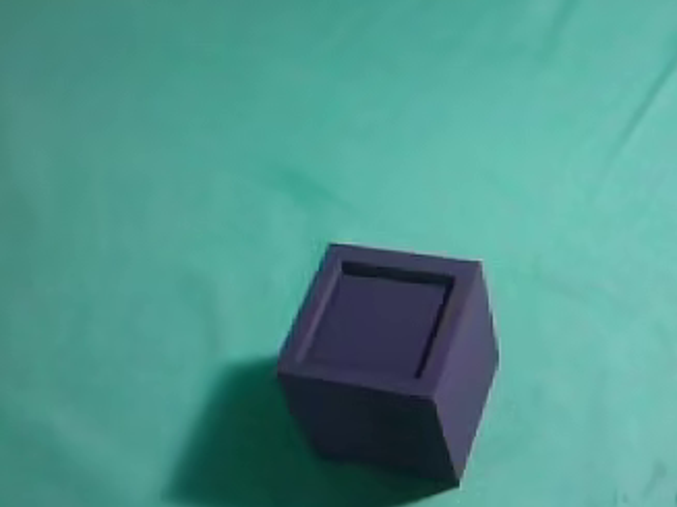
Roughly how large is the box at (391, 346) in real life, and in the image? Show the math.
Actual span ≈ 11.1 cm
Endpoints: (361, 463), (416, 255)
Span in pixels = √((416 - 361)² + (463 - 255)²) = 215 px
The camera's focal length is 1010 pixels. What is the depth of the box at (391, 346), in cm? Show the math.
Distance from the camera = focal length · actual span / span in pixels = 1010 · 11.1 / 215 = 52.1 cm
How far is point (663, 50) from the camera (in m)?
0.682
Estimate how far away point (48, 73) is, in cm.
80.3
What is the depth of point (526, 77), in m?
0.694
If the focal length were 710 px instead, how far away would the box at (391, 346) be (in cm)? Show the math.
Distance from the camera = focal length · actual span / span in pixels = 710 · 11.1 / 215 = 36.7 cm
